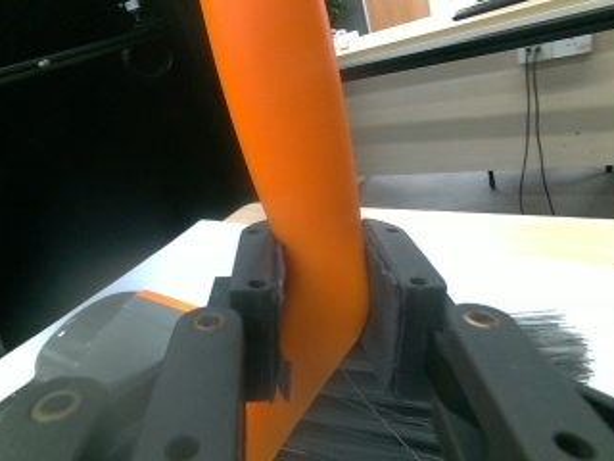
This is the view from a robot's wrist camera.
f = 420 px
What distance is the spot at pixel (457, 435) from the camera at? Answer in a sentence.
The distance from the camera to the spot at pixel (457, 435) is 0.065 m.
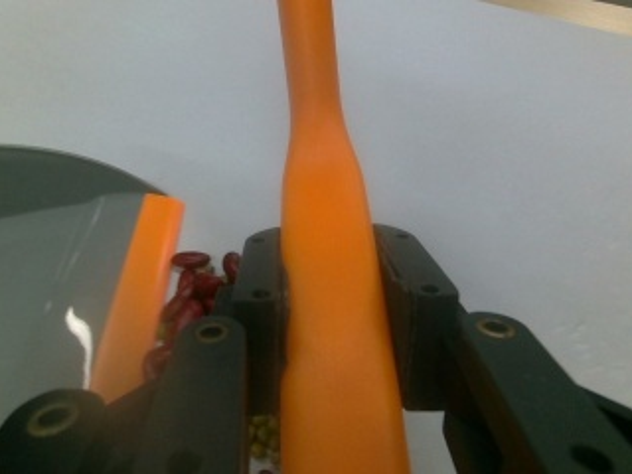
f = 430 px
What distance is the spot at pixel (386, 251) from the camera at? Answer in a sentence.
The distance from the camera to the spot at pixel (386, 251) is 0.096 m.
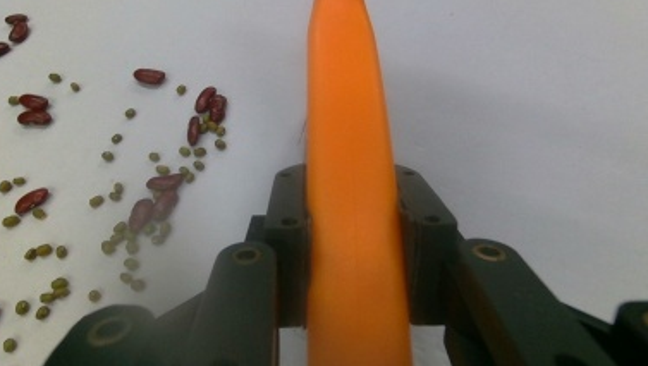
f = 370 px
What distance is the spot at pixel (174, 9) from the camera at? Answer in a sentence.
The distance from the camera to the spot at pixel (174, 9) is 0.222 m.
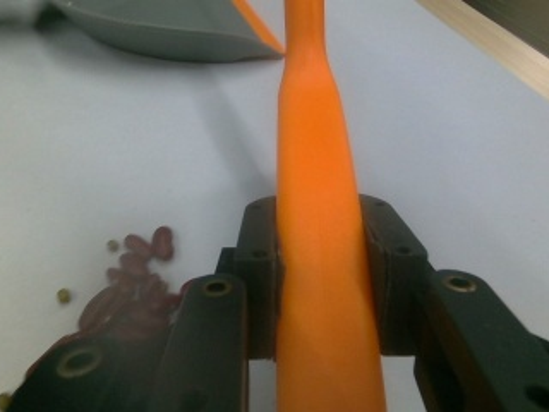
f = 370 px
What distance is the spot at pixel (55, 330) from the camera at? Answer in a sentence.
The distance from the camera to the spot at pixel (55, 330) is 0.136 m.
